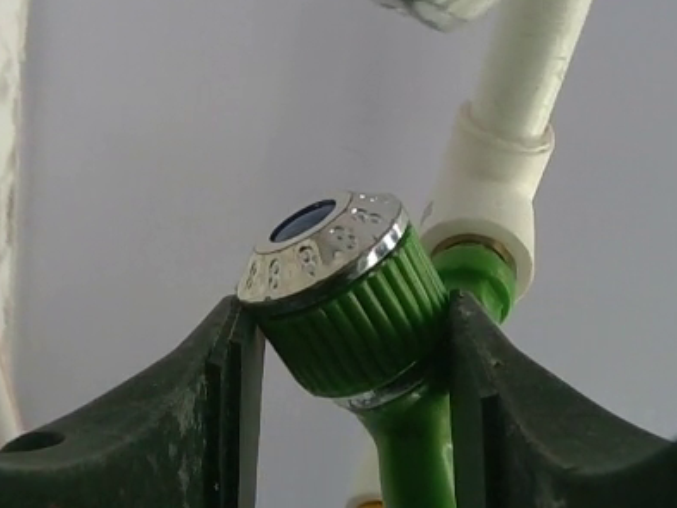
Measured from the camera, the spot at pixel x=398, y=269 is 12.7 cm away.
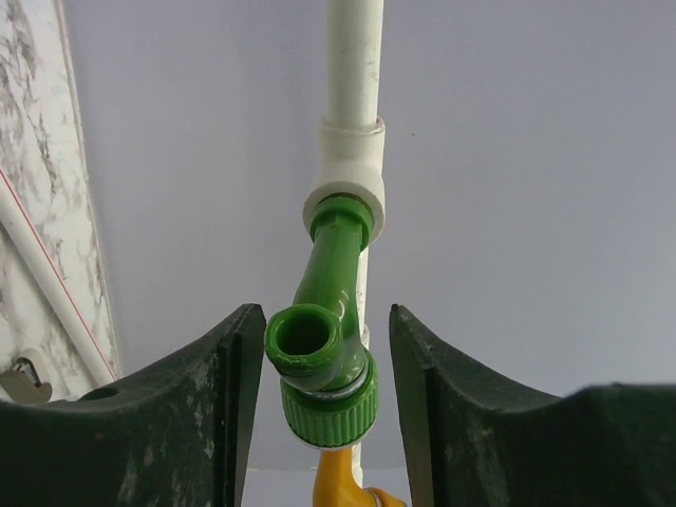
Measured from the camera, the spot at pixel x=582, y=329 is 69.7 cm away.
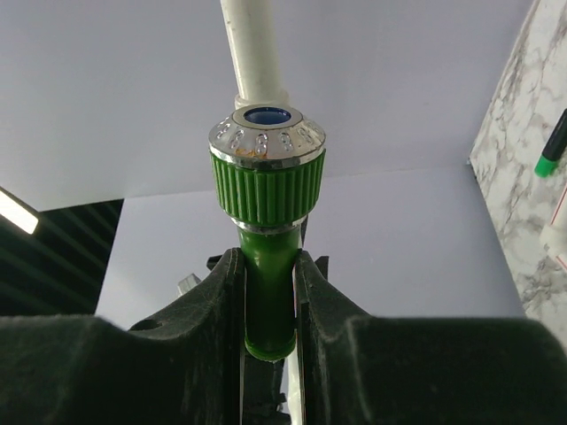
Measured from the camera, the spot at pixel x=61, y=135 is 76.1 cm away.
